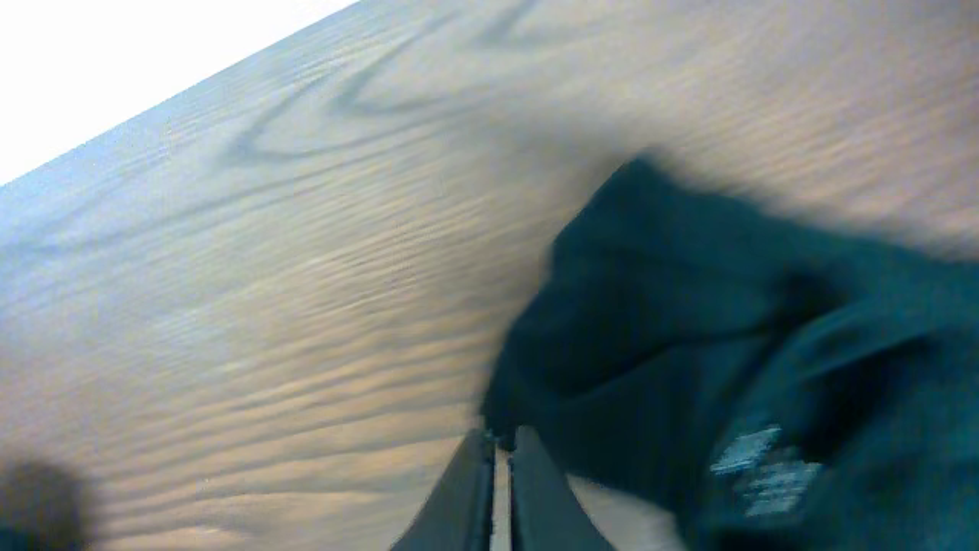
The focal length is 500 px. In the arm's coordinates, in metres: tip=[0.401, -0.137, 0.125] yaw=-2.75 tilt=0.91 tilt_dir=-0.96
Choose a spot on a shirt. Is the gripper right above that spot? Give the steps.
Shirt: pixel (719, 337)
Going straight down, the gripper lands at: (572, 478)
Error right in the image ≈ 0.065 m
Error up in the image ≈ 0.054 m
Image right, in the arm's axes = (cos(yaw), sin(yaw)) = (cos(-2.75), sin(-2.75)) = (-0.924, -0.382)
Image up, in the arm's axes = (-sin(yaw), cos(yaw)) = (0.382, -0.924)
Move = error right × image right + error up × image up = 0.065 × (-0.924, -0.382) + 0.054 × (0.382, -0.924) = (-0.039, -0.075) m
Goal = tip + move = (0.401, -0.137) + (-0.039, -0.075) = (0.362, -0.212) m
Length of the move = √((-0.039)² + (-0.075)²) = 0.085 m
Lined up (within 0.02 m)? 0.085 ≥ 0.02, so no
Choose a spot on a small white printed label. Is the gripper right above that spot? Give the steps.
Small white printed label: pixel (759, 458)
Going straight down, the gripper lands at: (572, 478)
Error right in the image ≈ 0.072 m
Error up in the image ≈ 0.007 m
Image right, in the arm's axes = (cos(yaw), sin(yaw)) = (cos(-2.75), sin(-2.75)) = (-0.924, -0.382)
Image up, in the arm's axes = (-sin(yaw), cos(yaw)) = (0.382, -0.924)
Move = error right × image right + error up × image up = 0.072 × (-0.924, -0.382) + 0.007 × (0.382, -0.924) = (-0.064, -0.034) m
Goal = tip + move = (0.401, -0.137) + (-0.064, -0.034) = (0.337, -0.171) m
Length of the move = √((-0.064)² + (-0.034)²) = 0.072 m
Lined up (within 0.02 m)? 0.072 ≥ 0.02, so no
